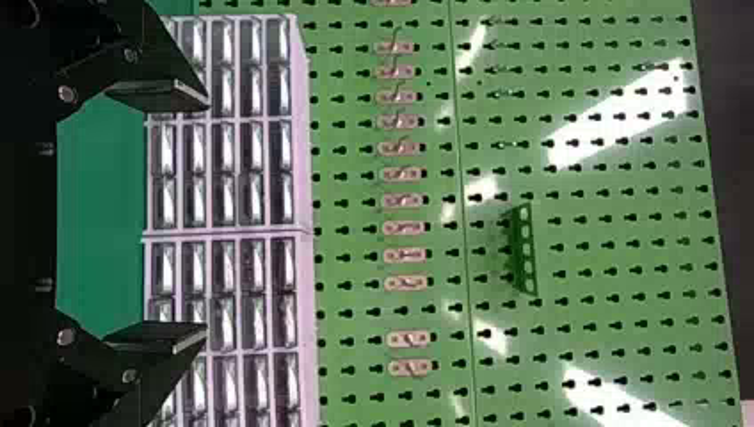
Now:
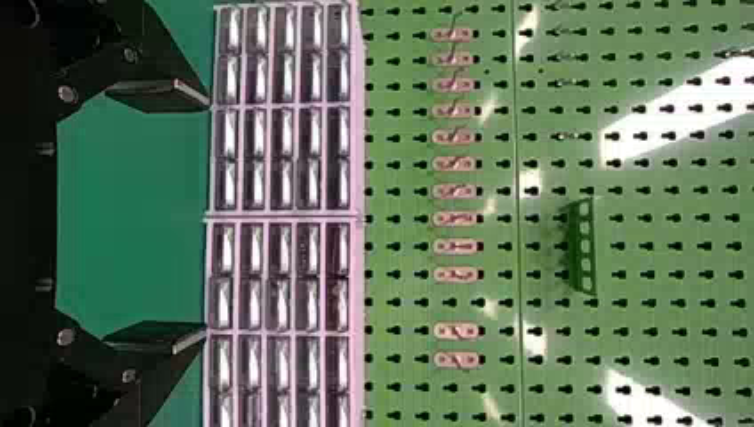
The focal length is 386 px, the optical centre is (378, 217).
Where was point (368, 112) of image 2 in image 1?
[314, 125]
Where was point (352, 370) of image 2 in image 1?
[303, 386]
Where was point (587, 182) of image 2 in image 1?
[527, 187]
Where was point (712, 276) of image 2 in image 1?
[641, 271]
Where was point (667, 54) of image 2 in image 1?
[592, 67]
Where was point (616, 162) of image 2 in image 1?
[552, 168]
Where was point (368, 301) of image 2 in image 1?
[320, 314]
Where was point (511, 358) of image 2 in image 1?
[463, 361]
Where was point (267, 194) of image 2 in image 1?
[209, 211]
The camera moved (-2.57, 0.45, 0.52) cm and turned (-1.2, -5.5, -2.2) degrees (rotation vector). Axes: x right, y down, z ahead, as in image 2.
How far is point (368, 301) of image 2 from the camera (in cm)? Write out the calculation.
In image 1: (320, 314)
Lens distortion: small
Without the rotation = (320, 314) rotated by (1.2, 5.5, 2.2) degrees = (354, 303)
Shift in x = 354 - 368 = -14 px
Pixels from centre = 354 - 378 = -24 px
Depth = (focal length * move right - pixels from centre * move ahead) / shift = (386 * (-2.57) - (-24) * 0.52) / (-14) = (-992.02 - (-12.48)) / (-14) = -979.54 / (-14) = 70.0 cm
